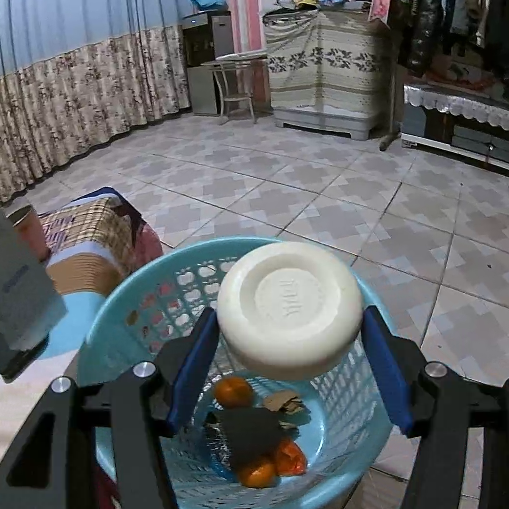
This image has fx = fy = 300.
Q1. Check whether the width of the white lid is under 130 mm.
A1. yes

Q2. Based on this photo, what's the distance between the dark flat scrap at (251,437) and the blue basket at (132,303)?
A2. roughly 191 mm

